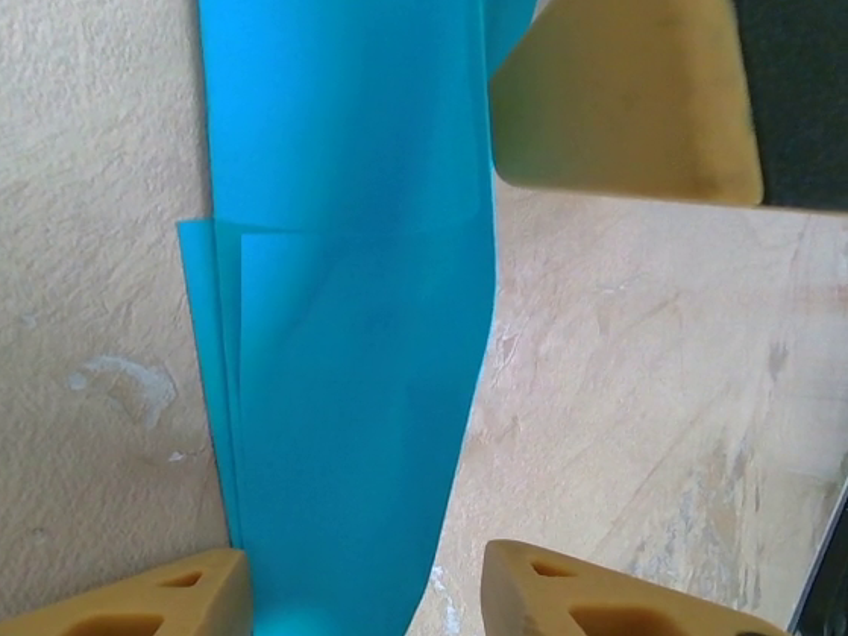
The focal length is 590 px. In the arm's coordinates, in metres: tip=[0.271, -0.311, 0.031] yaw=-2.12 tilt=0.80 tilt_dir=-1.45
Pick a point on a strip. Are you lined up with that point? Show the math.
Strip: at (346, 295)
Spot straight below the gripper: (336, 557)
Error right in the image ≈ -0.002 m
Error up in the image ≈ 0.043 m
Image right, in the arm's axes = (cos(yaw), sin(yaw)) = (cos(-2.12), sin(-2.12)) = (-0.522, -0.853)
Image up, in the arm's axes = (-sin(yaw), cos(yaw)) = (0.853, -0.522)
Move = error right · image right + error up · image up = -0.002 · (-0.522, -0.853) + 0.043 · (0.853, -0.522) = (0.038, -0.021) m
Goal = tip + move = (0.271, -0.311) + (0.038, -0.021) = (0.309, -0.332) m
Length of the move = √(0.038² + (-0.021)²) = 0.043 m
Lined up (within 0.02 m)? 0.043 ≥ 0.02, so no
